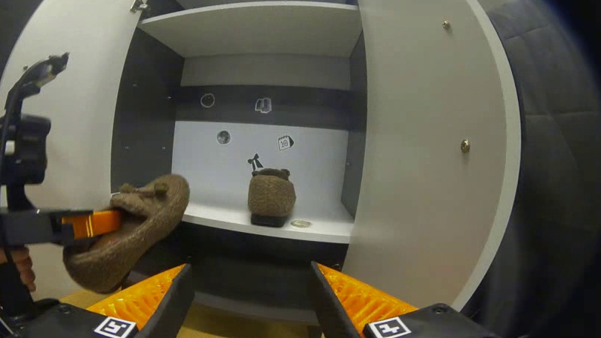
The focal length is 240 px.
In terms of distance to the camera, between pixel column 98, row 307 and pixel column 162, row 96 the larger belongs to pixel column 162, row 96.
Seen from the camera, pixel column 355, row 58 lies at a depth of 50.9 centimetres.
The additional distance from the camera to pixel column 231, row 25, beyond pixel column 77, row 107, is 17.2 centimetres.
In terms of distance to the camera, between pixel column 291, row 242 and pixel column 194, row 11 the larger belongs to pixel column 291, row 242.
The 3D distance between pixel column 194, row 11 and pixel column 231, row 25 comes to 9.6 centimetres.
